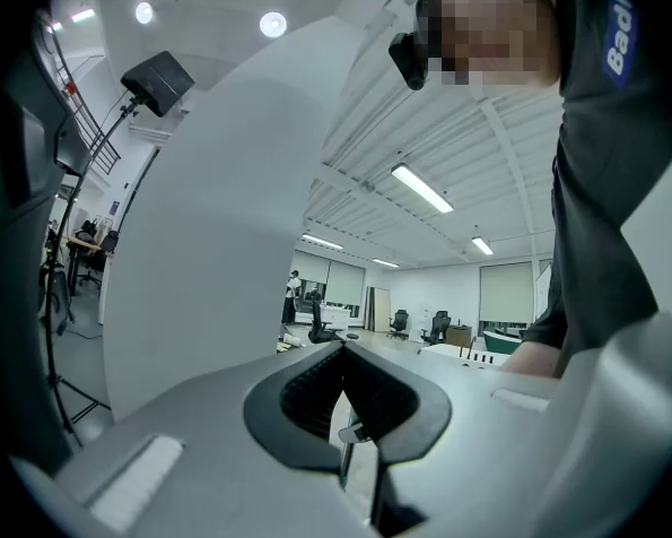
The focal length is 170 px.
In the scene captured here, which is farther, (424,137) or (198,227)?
(424,137)

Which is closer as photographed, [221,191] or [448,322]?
[221,191]

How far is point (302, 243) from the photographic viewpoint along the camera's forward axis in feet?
15.623

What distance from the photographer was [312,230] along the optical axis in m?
4.224

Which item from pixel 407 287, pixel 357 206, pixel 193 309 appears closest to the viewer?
pixel 193 309

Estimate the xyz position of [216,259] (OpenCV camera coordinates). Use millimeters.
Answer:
(-147, -10, 184)

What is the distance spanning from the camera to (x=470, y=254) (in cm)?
382.7

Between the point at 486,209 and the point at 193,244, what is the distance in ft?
11.738

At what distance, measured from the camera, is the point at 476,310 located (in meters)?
3.753

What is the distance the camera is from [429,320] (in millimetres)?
4433

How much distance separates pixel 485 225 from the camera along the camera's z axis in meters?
2.680

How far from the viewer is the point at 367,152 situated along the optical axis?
178.2 centimetres

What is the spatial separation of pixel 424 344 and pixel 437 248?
8.730ft

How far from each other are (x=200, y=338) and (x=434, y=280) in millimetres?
5422

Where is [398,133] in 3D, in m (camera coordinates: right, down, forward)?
(0.664, -1.444, 1.440)

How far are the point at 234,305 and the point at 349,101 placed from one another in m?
1.924

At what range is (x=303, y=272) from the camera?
4.830 meters

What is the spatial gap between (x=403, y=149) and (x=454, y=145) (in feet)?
1.934

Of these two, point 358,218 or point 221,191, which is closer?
point 221,191

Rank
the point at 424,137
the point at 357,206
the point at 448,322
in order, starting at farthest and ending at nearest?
1. the point at 448,322
2. the point at 357,206
3. the point at 424,137

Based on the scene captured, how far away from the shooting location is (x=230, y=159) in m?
0.192

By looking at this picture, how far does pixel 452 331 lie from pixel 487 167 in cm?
399.8

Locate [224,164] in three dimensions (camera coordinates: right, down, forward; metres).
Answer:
(-0.157, -0.144, 0.187)
